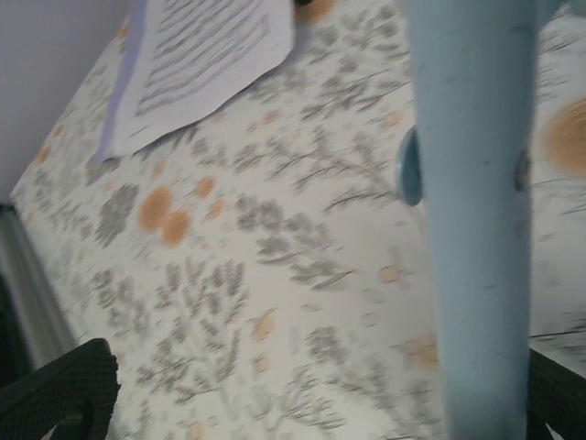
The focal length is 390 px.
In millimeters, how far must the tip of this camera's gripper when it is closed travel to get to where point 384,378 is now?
88

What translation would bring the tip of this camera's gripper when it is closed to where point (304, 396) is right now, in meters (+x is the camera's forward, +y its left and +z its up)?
(0.090, -0.003, -0.049)

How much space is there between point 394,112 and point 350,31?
0.086 metres

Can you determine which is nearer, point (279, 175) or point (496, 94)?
point (496, 94)

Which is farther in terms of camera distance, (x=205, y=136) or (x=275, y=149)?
(x=205, y=136)

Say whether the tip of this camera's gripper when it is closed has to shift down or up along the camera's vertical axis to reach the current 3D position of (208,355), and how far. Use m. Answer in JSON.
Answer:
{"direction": "down", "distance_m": 0.044}

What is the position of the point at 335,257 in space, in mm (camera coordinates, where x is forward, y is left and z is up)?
(205, -22, -19)

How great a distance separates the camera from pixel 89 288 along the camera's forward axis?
334 millimetres

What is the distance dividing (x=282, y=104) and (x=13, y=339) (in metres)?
0.323

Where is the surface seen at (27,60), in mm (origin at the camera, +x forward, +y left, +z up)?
(551, 374, 224)

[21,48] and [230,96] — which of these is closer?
[230,96]

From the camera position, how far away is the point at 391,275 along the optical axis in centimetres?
18.4

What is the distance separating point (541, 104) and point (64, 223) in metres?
0.431

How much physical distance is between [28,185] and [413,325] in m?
0.549

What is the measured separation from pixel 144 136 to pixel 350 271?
0.907ft

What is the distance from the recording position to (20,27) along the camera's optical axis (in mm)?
533

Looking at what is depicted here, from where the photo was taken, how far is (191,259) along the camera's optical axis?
0.271 metres

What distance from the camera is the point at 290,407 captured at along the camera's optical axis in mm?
187

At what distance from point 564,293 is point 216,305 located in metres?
0.178

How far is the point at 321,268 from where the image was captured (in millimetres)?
208

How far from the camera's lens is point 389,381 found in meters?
0.166

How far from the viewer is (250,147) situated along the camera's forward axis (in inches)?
11.13

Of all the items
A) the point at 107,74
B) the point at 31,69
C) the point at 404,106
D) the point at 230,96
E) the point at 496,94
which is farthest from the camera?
the point at 31,69

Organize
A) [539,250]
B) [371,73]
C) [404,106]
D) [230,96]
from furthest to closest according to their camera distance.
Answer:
1. [230,96]
2. [371,73]
3. [404,106]
4. [539,250]

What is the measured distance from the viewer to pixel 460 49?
4.6 cm

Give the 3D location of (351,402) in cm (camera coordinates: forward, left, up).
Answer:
(17.1, -2.6, -8.0)

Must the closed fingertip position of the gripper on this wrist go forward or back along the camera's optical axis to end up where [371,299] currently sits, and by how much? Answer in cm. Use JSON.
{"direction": "forward", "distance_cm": 9.0}
